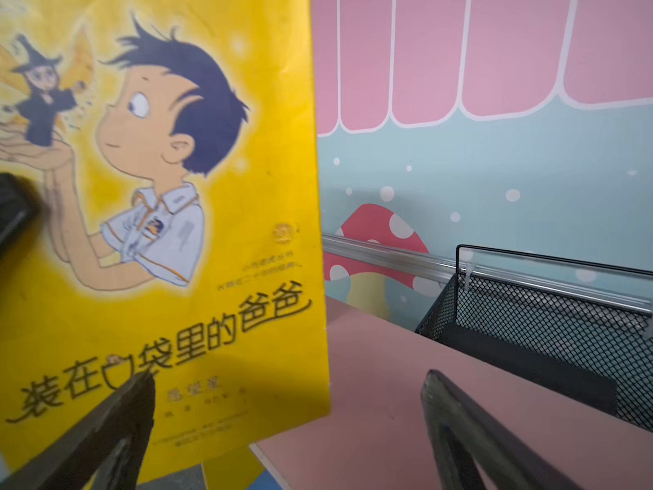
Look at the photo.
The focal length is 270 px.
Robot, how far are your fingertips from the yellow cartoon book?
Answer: Straight-line range from the fingertips to the yellow cartoon book: 11 centimeters.
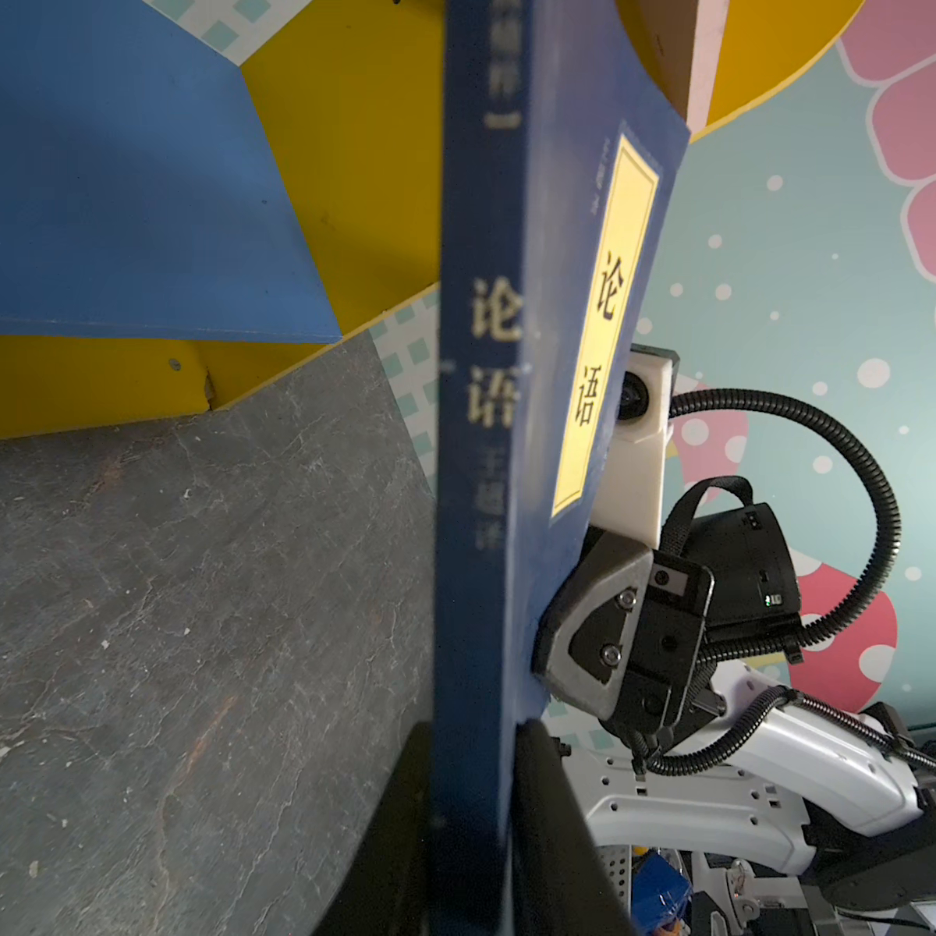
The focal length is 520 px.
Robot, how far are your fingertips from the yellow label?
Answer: Straight-line range from the fingertips to the yellow label: 12 centimeters.
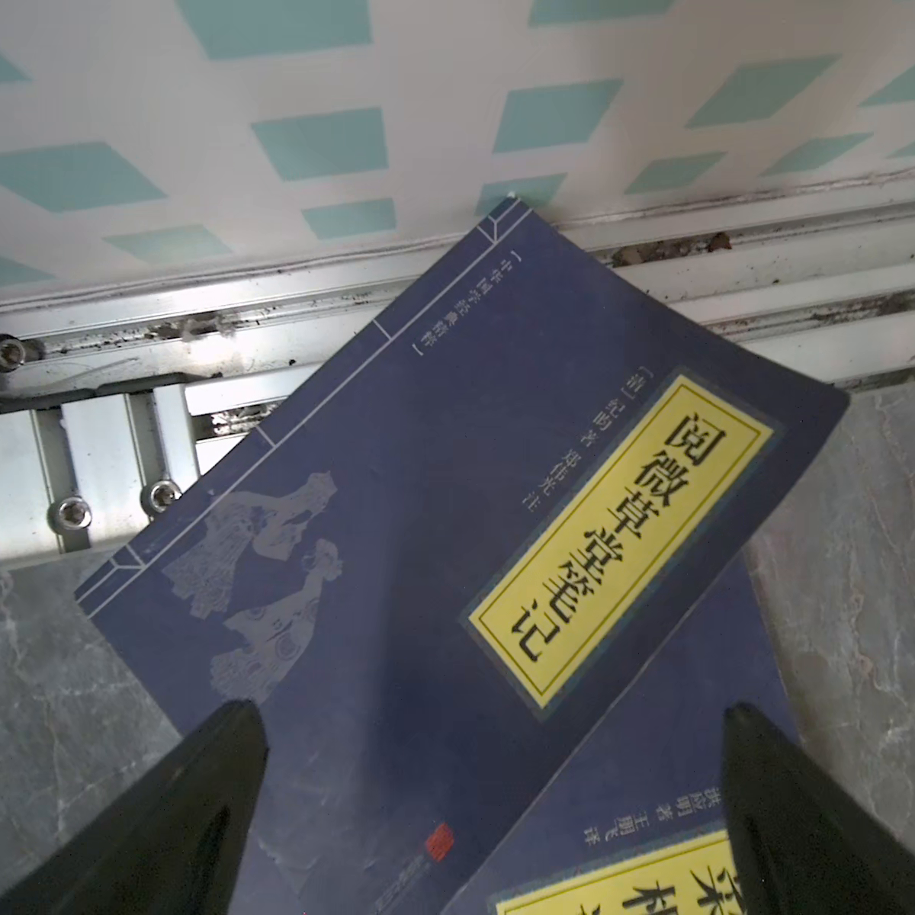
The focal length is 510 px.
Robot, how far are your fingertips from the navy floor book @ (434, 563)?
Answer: Straight-line range from the fingertips to the navy floor book @ (434, 563): 6 centimeters.
